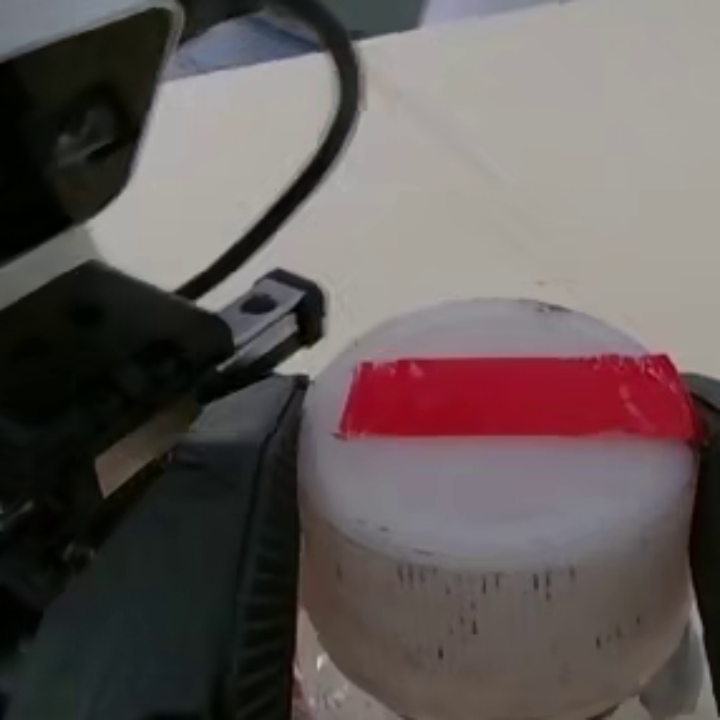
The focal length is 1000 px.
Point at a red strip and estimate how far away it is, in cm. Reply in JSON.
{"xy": [607, 393], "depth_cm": 9.1}
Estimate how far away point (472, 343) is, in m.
0.100
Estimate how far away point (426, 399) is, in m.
0.093
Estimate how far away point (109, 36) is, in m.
0.119
